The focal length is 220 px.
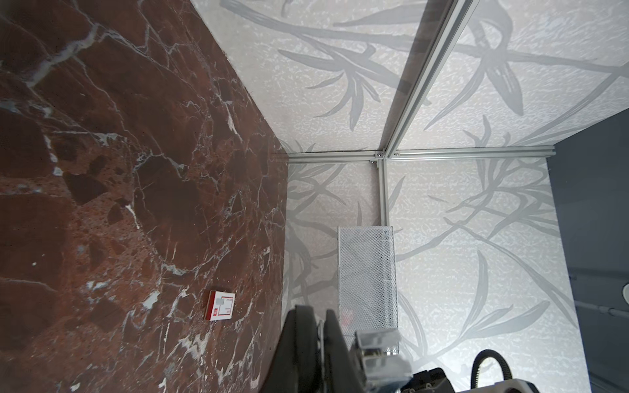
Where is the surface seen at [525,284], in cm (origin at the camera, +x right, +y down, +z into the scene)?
(70.1, 27.3, 72.5)

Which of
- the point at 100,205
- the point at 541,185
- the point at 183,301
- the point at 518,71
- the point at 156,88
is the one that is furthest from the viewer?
the point at 541,185

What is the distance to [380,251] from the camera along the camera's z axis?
77.4 centimetres

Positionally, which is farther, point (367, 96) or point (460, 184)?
point (460, 184)

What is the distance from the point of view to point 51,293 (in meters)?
0.161

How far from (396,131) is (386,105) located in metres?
0.088

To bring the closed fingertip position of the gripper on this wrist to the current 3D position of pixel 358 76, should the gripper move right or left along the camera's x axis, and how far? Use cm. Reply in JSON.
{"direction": "right", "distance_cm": 10.3}

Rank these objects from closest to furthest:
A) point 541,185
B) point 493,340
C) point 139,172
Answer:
1. point 139,172
2. point 493,340
3. point 541,185

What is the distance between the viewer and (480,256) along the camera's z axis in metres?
0.761

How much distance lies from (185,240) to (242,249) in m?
0.177

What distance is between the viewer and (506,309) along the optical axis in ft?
2.361

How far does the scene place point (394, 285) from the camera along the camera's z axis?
728 mm

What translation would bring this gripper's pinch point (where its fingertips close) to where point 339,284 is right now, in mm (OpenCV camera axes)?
(84, 212, 606)

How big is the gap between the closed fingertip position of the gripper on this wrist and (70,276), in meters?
0.205

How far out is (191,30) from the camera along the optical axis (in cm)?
31.1

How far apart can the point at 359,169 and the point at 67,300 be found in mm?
814

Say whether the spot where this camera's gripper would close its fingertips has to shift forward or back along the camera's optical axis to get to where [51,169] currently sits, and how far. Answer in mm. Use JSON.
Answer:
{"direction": "forward", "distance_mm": 67}

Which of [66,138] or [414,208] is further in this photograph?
[414,208]

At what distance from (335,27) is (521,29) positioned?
32.1cm

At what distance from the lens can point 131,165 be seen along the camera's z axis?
223 millimetres

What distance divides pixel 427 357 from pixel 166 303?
2.660ft

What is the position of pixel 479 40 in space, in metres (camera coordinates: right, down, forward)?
(0.303, -0.265, 0.403)

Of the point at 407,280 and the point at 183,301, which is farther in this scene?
the point at 407,280

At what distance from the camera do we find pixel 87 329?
18.4 centimetres

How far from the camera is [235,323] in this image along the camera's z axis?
17.21 inches

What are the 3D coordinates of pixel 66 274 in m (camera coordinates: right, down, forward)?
(-0.190, 0.057, 0.170)

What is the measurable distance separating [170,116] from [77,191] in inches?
5.17
